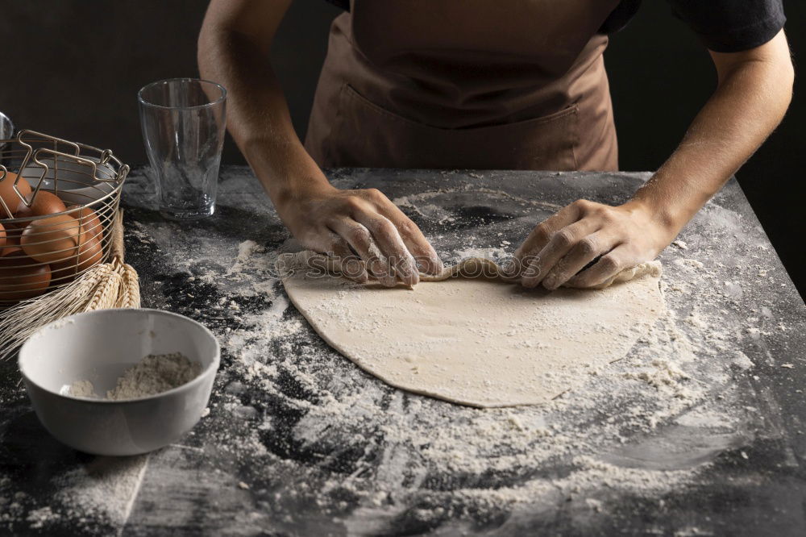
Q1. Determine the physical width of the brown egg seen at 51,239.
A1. A grasp on the brown egg seen at 51,239 requires a jaw opening of about 39mm.

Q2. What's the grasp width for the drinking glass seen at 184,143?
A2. The breadth of the drinking glass seen at 184,143 is about 80mm.

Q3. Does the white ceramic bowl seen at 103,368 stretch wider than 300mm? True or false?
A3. False.

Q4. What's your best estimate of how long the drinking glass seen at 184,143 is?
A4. Along its longest axis, the drinking glass seen at 184,143 measures 145mm.

